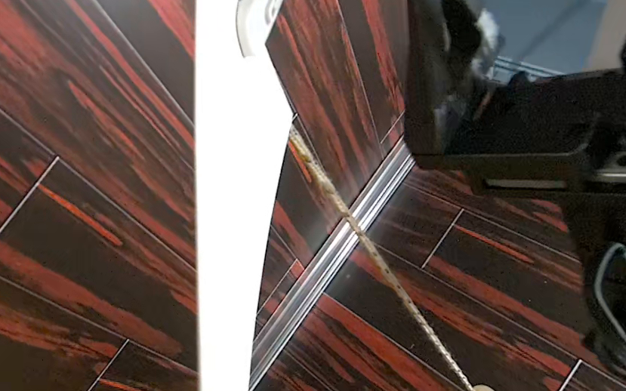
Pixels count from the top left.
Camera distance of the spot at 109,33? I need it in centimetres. Around 39.4 centimetres
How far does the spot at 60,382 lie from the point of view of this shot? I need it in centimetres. Around 50.4 centimetres
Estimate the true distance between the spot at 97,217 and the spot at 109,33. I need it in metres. Around 0.161 metres
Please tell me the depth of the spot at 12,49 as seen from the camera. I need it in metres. Around 0.338 metres
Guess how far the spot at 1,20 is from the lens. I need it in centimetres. Around 32.4 centimetres
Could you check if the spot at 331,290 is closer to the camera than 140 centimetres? Yes
